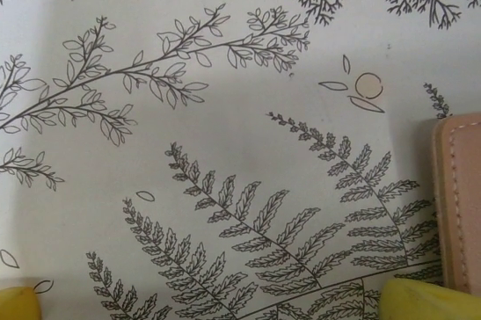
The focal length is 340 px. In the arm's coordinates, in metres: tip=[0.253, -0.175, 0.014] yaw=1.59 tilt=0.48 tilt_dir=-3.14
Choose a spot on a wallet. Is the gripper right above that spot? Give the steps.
Wallet: pixel (456, 147)
Where the gripper would land: (209, 298)
Error right in the picture ≈ 0.063 m
Error up in the picture ≈ 0.040 m
Picture right, in the arm's axes = (cos(yaw), sin(yaw)) = (cos(1.59), sin(1.59)) = (-0.019, 1.000)
Picture up, in the arm's axes = (-sin(yaw), cos(yaw)) = (-1.000, -0.019)
Move = error right × picture right + error up × picture up = 0.063 × (-0.019, 1.000) + 0.040 × (-1.000, -0.019) = (-0.041, 0.062) m
Goal = tip + move = (0.253, -0.175) + (-0.041, 0.062) = (0.212, -0.113) m
Distance to move = √((-0.041)² + 0.062²) = 0.074 m
Lined up (within 0.02 m)? 0.074 ≥ 0.02, so no
